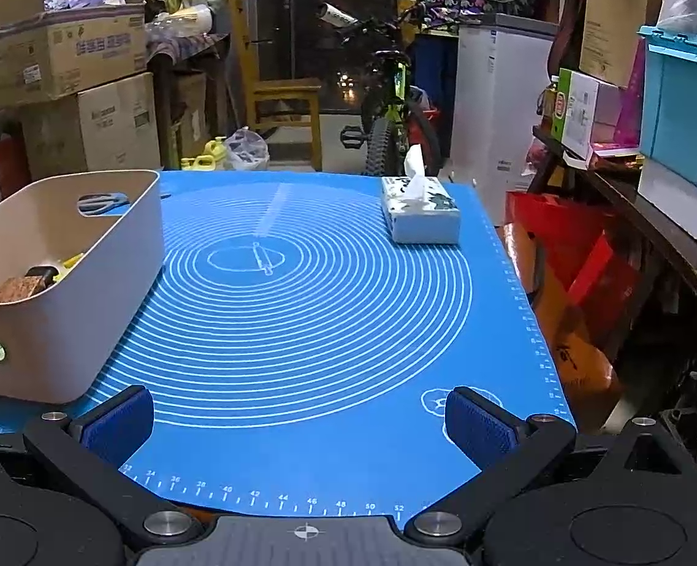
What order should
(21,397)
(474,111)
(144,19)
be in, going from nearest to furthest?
(21,397) → (144,19) → (474,111)

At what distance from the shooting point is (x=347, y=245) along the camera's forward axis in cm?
59.8

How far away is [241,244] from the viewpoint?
0.594 m

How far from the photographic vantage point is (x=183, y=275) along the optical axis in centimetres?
52.3

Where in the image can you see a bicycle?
[389,113]

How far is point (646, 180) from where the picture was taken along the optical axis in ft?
2.641

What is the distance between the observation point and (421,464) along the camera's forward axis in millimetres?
314

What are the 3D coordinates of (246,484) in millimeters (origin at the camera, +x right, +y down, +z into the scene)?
(-69, 140, 292)

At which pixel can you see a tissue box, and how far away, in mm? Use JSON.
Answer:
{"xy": [420, 217], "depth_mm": 587}

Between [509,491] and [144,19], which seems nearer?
[509,491]

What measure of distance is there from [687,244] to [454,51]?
1749 millimetres

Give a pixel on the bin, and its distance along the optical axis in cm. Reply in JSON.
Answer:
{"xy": [64, 346], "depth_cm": 30.3}

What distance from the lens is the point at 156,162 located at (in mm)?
1408

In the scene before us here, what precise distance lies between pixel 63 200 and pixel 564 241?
1165mm

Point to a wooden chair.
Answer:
(279, 100)

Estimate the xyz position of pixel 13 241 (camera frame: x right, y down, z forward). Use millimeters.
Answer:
(-404, -53, 448)

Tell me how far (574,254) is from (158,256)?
106.4 centimetres

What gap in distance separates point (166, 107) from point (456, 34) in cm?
136.4

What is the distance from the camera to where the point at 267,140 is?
8.731 feet

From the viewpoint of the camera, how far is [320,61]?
3.080 metres

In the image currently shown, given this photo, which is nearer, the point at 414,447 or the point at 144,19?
the point at 414,447
